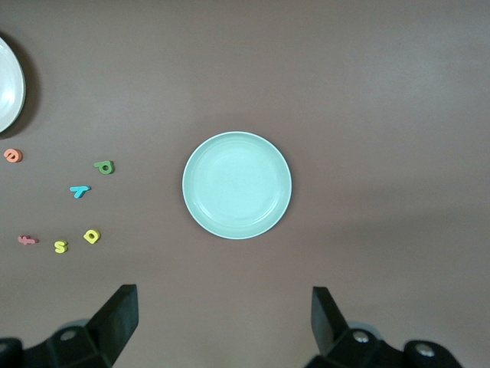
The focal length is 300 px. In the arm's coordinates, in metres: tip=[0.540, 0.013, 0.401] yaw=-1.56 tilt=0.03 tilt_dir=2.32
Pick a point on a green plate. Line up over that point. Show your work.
Green plate: at (236, 185)
Spot straight below the gripper: (244, 187)
Gap right in the picture ≈ -0.015 m
Gap up in the picture ≈ 0.004 m
Picture right, in the arm's axes = (cos(yaw), sin(yaw)) = (cos(-1.56), sin(-1.56)) = (0.011, -1.000)
Picture up, in the arm's axes = (-sin(yaw), cos(yaw)) = (1.000, 0.011)
Move = gap right × picture right + gap up × picture up = -0.015 × (0.011, -1.000) + 0.004 × (1.000, 0.011) = (0.004, 0.015) m
New position = tip + move = (0.540, 0.013) + (0.004, 0.015) = (0.544, 0.028) m
Length of the move = √(0.004² + 0.015²) = 0.016 m
Lined up already (within 0.02 m)? 0.016 < 0.02, so yes
